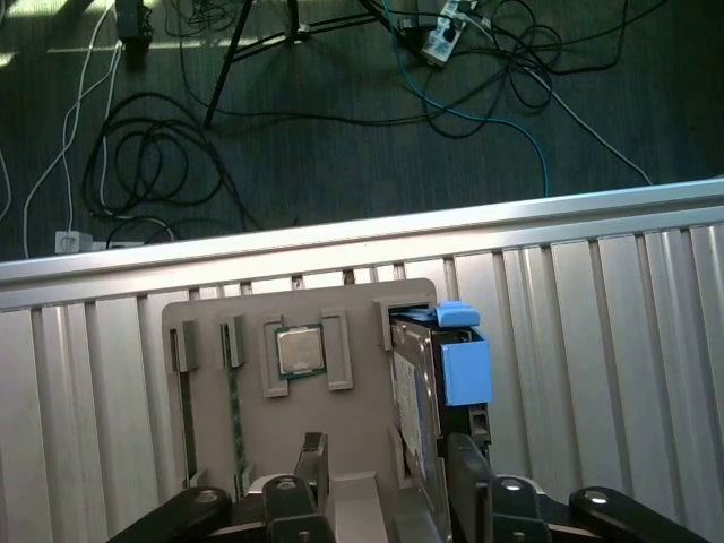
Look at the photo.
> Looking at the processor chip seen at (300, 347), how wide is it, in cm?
About 3.4 cm across.
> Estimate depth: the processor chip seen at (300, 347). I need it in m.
Close to 0.328 m.
